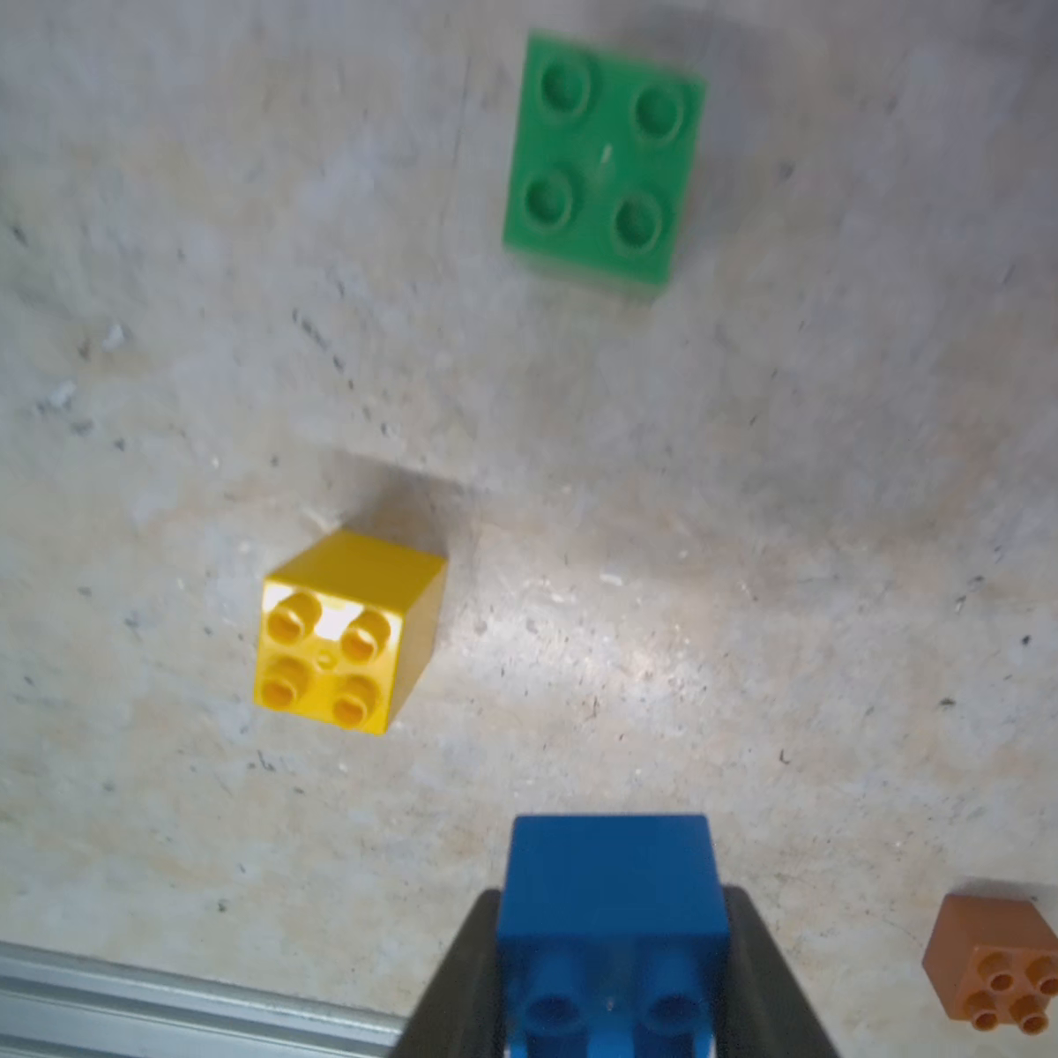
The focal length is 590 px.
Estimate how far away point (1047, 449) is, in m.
0.160
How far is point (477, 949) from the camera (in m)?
0.078
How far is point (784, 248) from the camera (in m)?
0.145
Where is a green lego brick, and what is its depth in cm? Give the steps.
Location: (607, 122)
Opposite edges: (515, 144), (688, 180)
Size in the image = √((688 − 515)² + (180 − 144)²) = 177 px
Physical size ≈ 3.0 cm
Distance from the camera = focal length × physical size / size in the image = 590 × 3.0 / 177 = 10.0 cm
